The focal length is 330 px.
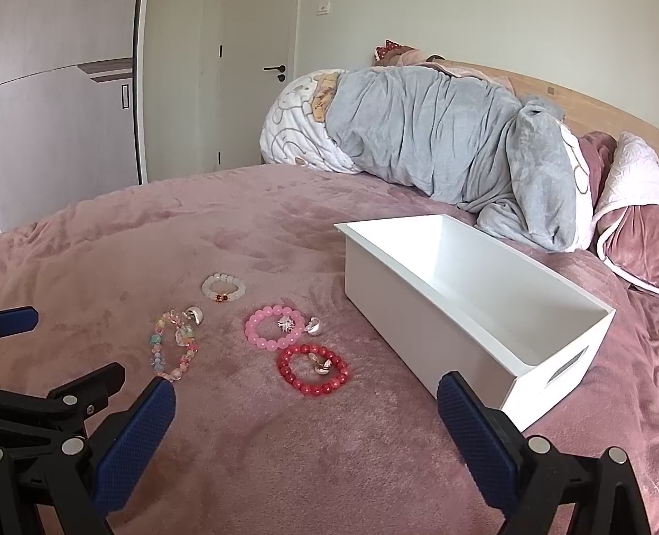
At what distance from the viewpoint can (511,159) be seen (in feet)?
2.200

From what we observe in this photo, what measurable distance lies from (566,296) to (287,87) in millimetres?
1153

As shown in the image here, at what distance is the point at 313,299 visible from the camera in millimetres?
426

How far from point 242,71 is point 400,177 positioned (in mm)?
1855

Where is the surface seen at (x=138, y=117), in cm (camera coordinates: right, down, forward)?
(-107.2, -88.0, 148.1)

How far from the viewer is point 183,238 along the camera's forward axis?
533 mm

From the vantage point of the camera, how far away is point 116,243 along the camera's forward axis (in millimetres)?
480

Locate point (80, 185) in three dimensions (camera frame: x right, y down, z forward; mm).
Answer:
(-1331, -467, 1338)

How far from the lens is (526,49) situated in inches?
38.65

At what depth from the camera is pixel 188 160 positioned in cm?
242.6

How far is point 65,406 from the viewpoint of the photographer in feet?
0.311

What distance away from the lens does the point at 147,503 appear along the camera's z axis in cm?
15.7

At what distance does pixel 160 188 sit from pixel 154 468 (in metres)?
0.664

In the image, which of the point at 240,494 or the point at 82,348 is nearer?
the point at 240,494

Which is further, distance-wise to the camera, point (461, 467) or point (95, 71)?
point (95, 71)

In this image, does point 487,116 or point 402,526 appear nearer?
point 402,526

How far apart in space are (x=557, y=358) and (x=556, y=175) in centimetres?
58.7

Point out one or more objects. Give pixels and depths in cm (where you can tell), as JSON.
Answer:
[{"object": "pink blanket", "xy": [308, 487], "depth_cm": 18.8}, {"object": "white box", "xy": [419, 323], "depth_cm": 28.2}, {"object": "red bracelet", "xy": [313, 371]}]
